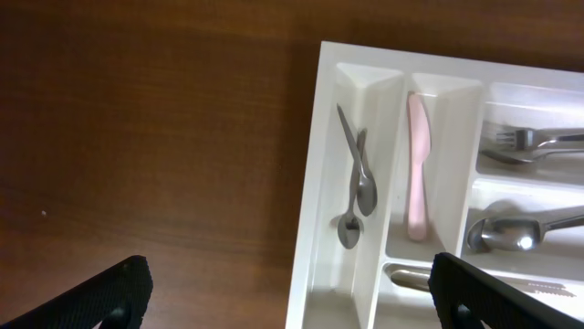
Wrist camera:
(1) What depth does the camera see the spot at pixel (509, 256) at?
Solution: Approximately 35.1 cm.
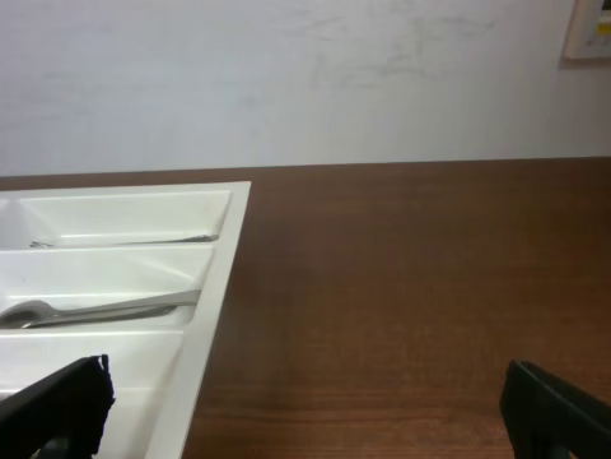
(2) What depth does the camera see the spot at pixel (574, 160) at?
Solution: Approximately 60.1 cm.
